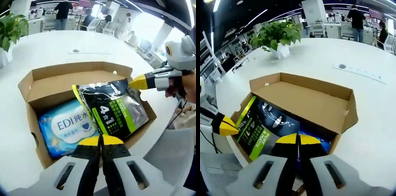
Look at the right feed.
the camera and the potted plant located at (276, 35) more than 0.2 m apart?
yes
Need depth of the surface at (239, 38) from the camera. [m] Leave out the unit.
4.142
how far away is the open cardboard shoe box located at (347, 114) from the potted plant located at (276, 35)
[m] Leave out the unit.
0.580
